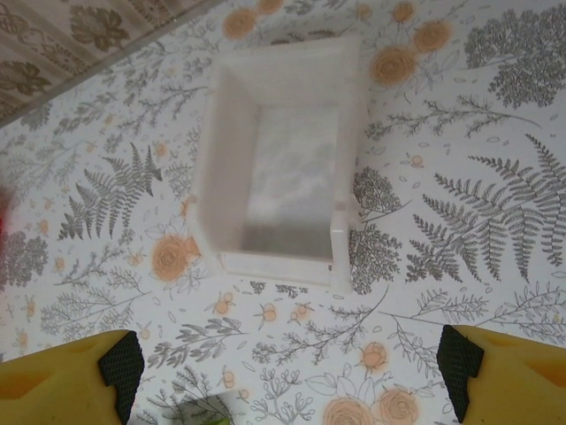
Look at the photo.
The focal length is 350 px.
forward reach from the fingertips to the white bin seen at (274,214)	0.221 meters.
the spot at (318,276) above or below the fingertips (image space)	Above.
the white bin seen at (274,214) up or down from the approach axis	Down.
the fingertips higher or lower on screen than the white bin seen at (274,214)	Lower.
